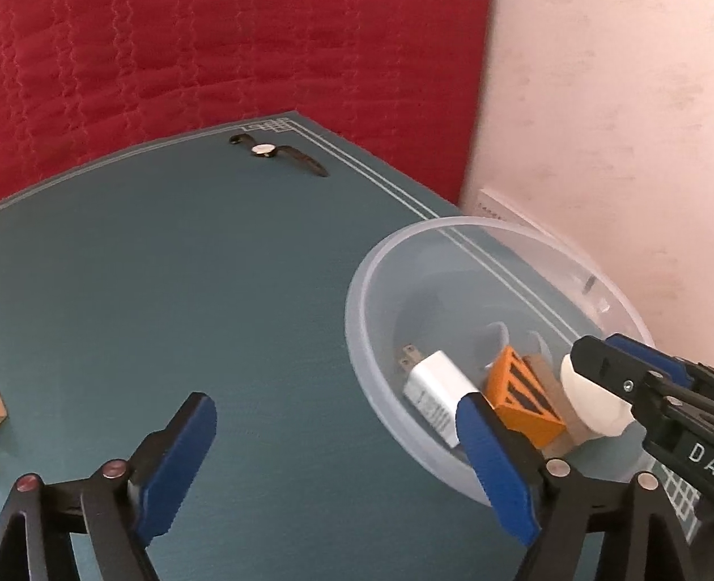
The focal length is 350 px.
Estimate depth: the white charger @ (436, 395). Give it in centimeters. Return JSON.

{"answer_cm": 15.8}

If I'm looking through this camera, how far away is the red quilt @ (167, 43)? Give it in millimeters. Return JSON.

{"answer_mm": 385}

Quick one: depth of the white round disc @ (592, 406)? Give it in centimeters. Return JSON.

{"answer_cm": 16.2}

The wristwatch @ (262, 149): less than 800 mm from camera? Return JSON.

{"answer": true}

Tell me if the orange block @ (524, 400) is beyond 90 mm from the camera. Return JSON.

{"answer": true}

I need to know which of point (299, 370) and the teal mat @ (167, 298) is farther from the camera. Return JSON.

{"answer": "teal mat @ (167, 298)"}

